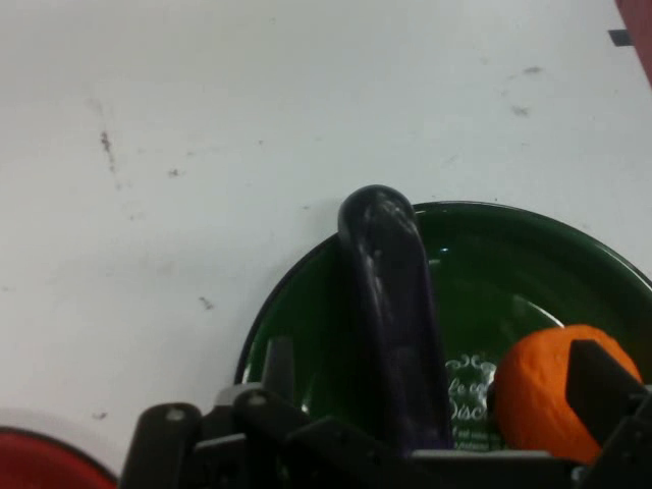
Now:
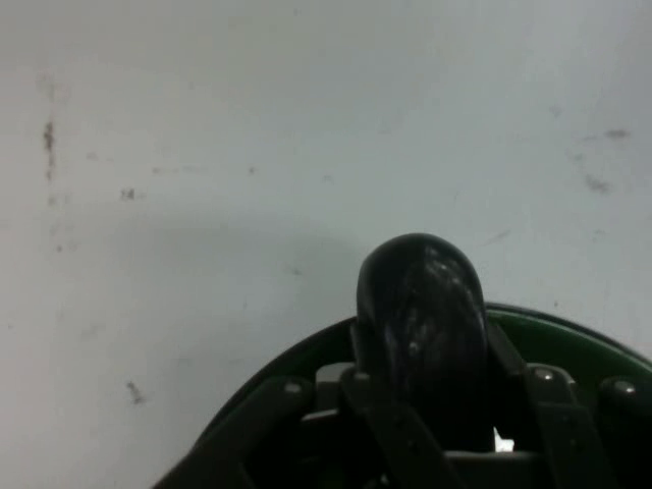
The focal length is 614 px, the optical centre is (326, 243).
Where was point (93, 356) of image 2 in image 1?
[171, 284]
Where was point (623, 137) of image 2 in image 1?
[537, 72]
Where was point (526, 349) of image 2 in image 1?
[471, 227]
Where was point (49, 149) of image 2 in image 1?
[107, 150]
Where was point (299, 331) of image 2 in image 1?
[313, 247]
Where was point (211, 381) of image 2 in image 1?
[257, 288]
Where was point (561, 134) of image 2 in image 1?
[489, 78]
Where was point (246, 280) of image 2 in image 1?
[269, 219]
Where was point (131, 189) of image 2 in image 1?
[175, 169]
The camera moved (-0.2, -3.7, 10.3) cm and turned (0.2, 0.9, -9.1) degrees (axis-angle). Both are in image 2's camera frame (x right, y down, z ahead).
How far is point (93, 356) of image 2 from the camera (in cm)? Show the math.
In image 1: (171, 284)
Lens distortion: small
With the camera's turn undone = (171, 284) rotated by (-0.2, -0.9, 9.1) degrees = (156, 260)
Parallax in y = 260 - 356 = -96 px
Pixels from centre = 260 - 243 = 17 px
Depth = (focal length * move down - pixels from centre * move ahead) / parallax = (614 * (-3.7) - 17 * 10.3) / (-96) = (-2271.8 - 175.1) / (-96) = -2446.9 / (-96) = 25.5 cm
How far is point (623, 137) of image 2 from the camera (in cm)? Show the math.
In image 1: (537, 72)
Lens distortion: small
With the camera's turn undone = (537, 72) rotated by (-0.2, -0.9, 9.1) degrees = (550, 110)
Parallax in x = 550 - 623 = -73 px
Pixels from centre = 550 - 326 = 224 px
Depth = (focal length * move right - pixels from centre * move ahead) / parallax = (614 * (-0.2) - 224 * 10.3) / (-73) = (-122.8 - 2307.2) / (-73) = -2430 / (-73) = 33.3 cm
